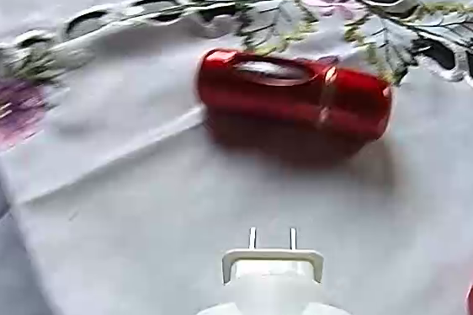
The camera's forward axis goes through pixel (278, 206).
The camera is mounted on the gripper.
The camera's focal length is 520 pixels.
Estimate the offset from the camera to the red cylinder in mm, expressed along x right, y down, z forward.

(15, -49, 178)

